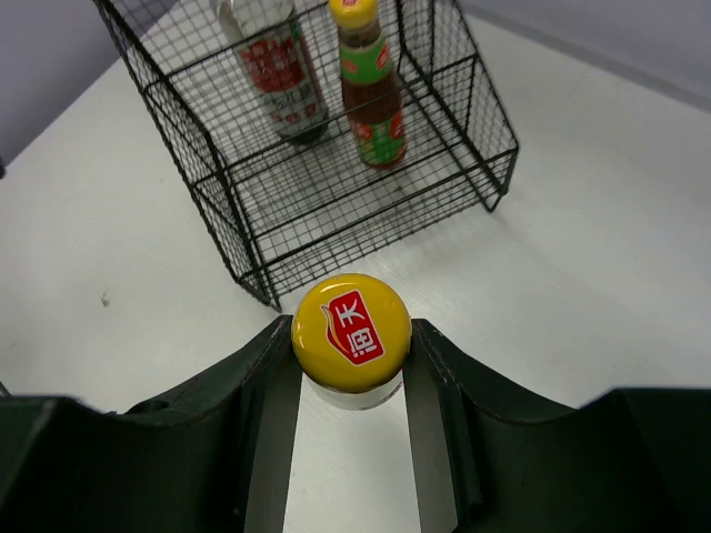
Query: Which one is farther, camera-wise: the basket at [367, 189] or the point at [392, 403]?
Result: the basket at [367, 189]
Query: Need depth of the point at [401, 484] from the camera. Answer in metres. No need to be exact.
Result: 0.38 metres
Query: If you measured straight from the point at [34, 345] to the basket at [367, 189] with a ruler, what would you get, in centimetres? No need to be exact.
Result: 42 centimetres
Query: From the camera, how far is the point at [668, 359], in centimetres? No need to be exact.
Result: 38 centimetres
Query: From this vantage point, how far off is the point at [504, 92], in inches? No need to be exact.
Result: 20 inches
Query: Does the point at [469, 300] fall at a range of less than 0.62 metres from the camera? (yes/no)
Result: yes
